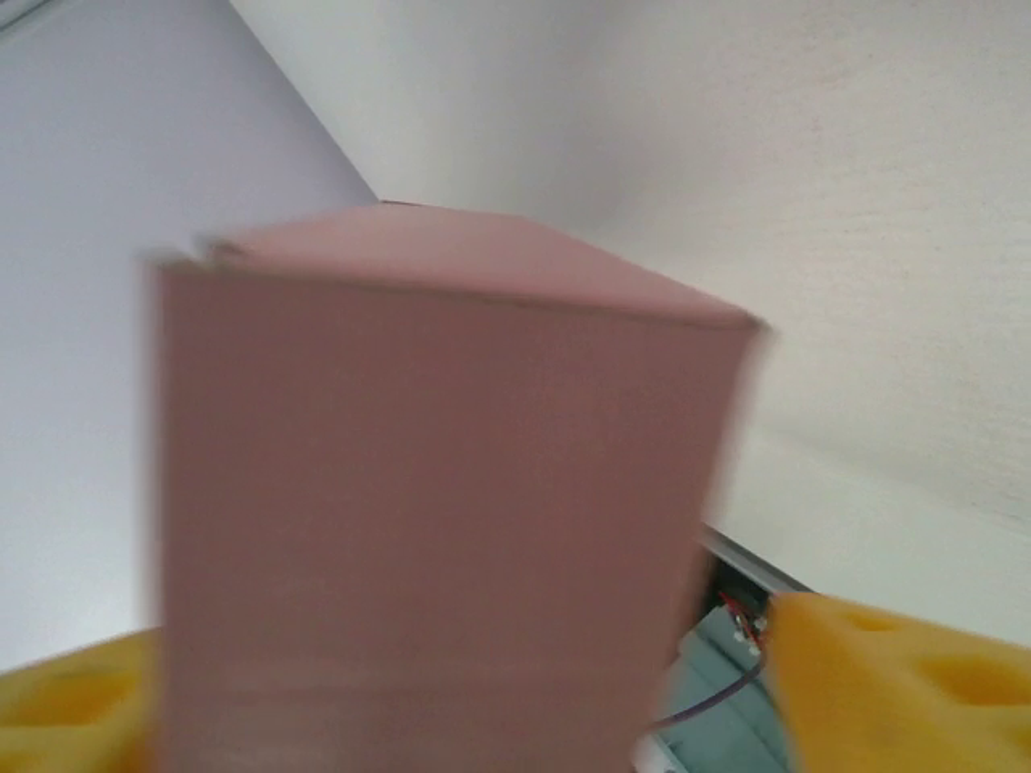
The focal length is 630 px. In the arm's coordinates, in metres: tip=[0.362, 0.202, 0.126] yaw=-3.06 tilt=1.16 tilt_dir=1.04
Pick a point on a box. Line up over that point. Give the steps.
Box: pixel (380, 615)
Where the gripper would land: (1021, 211)
Gap right in the image: about -0.012 m
Gap up in the image: about 0.041 m, ignoring height (the point only appears below the landing spot because of the viewpoint)
Image right, in the arm's axes = (cos(yaw), sin(yaw)) = (cos(-3.06), sin(-3.06)) = (-0.997, -0.082)
Image up, in the arm's axes = (-sin(yaw), cos(yaw)) = (0.082, -0.997)
Move = gap right * image right + gap up * image up = -0.012 * (-0.997, -0.082) + 0.041 * (0.082, -0.997) = (0.015, -0.040) m
New position = tip + move = (0.362, 0.202) + (0.015, -0.040) = (0.377, 0.162) m
Distance to move = sqrt(0.015^2 + (-0.040)^2) = 0.043 m
Lined up before the move (within 0.02 m)? 0.043 >= 0.02, so no
